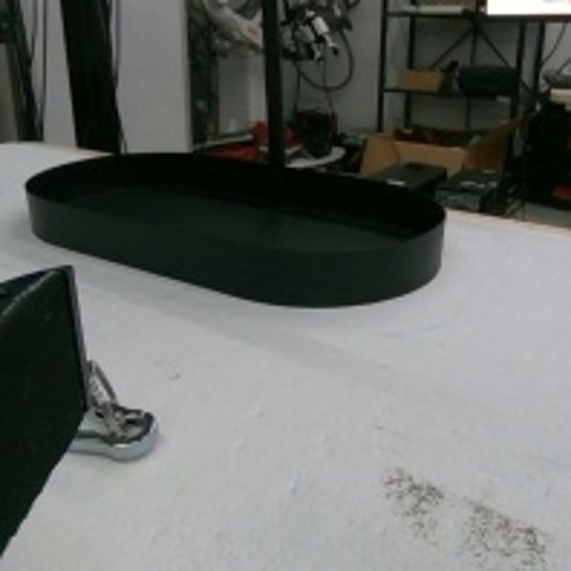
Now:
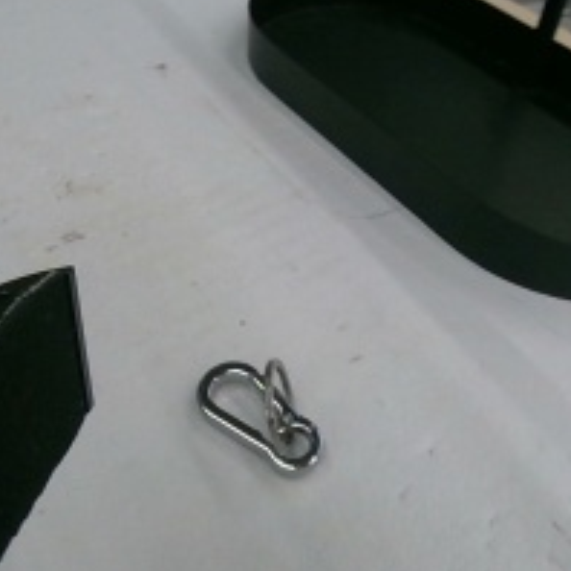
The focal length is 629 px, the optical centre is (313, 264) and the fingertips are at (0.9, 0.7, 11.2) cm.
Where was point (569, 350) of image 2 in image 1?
[356, 332]
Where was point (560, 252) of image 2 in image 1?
[326, 263]
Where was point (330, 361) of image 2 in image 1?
[152, 384]
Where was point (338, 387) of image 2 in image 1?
[164, 397]
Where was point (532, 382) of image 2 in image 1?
[333, 355]
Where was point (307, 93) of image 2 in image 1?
[92, 230]
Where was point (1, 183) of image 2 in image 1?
out of view
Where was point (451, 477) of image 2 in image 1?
[281, 423]
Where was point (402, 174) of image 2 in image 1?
[187, 258]
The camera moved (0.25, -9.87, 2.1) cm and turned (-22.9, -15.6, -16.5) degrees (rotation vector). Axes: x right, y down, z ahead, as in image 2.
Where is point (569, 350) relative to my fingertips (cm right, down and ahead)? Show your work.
Same point in image 1: (356, 332)
Lens distortion: small
With the camera's turn undone = (356, 332) rotated by (22.9, 15.6, 16.5) degrees = (555, 111)
Shift in y = 111 - 350 = -239 px
Pixels from centre = 111 - 264 = -153 px
Depth = (focal length * move down - pixels from centre * move ahead) / shift = (629 * (-9.87) - (-153) * 2.1) / (-239) = (-6208.23 - (-321.3)) / (-239) = -5886.93 / (-239) = 24.6 cm
Right of the camera = (x - centre x) * depth / focal length = (569 - 313) * 24.6 / 629 = 10.0 cm
Down from the camera = (y - centre y) * depth / focal length = (350 - 264) * 24.6 / 629 = 3.4 cm
Offset = (right, down, depth) - fingertips = (10.0, 3.4, 24.6) - (0.9, 0.7, 11.2) = (9.1, 2.7, 13.4) cm
Between the fingers? no
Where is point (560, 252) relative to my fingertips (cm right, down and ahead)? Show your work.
Same point in image 1: (326, 263)
Lens distortion: small
With the camera's turn undone = (326, 263) rotated by (22.9, 15.6, 16.5) degrees = (551, 25)
Shift in y = 25 - 252 = -227 px
Pixels from centre = 25 - 264 = -239 px
Depth = (focal length * move down - pixels from centre * move ahead) / shift = (629 * (-9.87) - (-239) * 2.1) / (-227) = (-6208.23 - (-501.9)) / (-227) = -5706.33 / (-227) = 25.1 cm
Right of the camera = (x - centre x) * depth / focal length = (560 - 313) * 25.1 / 629 = 9.9 cm
Down from the camera = (y - centre y) * depth / focal length = (252 - 264) * 25.1 / 629 = -0.5 cm
Offset = (right, down, depth) - fingertips = (9.9, -0.5, 25.1) - (0.9, 0.7, 11.2) = (9.0, -1.2, 13.9) cm
Between the fingers? no
